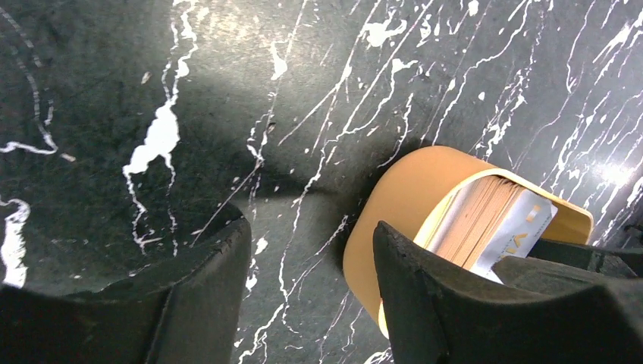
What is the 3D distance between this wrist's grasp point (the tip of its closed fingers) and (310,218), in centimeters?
1.6

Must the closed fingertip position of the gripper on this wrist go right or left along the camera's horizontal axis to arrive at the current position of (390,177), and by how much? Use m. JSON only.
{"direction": "right", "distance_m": 0.039}

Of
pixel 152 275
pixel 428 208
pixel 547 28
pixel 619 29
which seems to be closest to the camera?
pixel 152 275

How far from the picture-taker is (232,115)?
12.6 centimetres

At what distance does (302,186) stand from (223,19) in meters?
0.077

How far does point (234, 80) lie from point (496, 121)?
161 millimetres

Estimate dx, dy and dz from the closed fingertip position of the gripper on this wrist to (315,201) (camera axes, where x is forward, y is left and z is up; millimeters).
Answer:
(13, -2, 10)

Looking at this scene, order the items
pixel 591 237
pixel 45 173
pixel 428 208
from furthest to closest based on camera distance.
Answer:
pixel 591 237 > pixel 428 208 > pixel 45 173

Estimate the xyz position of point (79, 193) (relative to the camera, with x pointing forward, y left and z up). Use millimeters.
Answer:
(114, 83, -3)

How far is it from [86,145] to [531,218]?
0.225 meters

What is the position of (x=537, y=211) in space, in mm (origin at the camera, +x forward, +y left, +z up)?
(194, -133, -16)

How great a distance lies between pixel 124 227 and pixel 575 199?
1.176 ft

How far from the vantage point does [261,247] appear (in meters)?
0.159

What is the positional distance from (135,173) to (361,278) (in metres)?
0.115

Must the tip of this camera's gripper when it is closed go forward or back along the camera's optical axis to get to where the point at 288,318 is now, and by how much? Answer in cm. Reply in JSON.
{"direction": "forward", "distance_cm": 4.1}

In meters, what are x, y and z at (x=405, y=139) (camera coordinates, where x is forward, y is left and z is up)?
(0.172, -0.047, 0.024)

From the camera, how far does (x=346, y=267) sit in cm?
18.2

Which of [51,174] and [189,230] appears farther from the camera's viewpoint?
[189,230]

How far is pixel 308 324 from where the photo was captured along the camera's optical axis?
20.1cm

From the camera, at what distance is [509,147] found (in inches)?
8.54

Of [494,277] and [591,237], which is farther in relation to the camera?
[591,237]

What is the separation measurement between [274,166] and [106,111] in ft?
0.213

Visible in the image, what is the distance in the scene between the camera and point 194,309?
8.0 cm

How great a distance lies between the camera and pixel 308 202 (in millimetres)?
160

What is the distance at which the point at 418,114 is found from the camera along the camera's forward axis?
16.9 centimetres

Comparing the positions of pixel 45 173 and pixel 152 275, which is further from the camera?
pixel 45 173

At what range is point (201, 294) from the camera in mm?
85
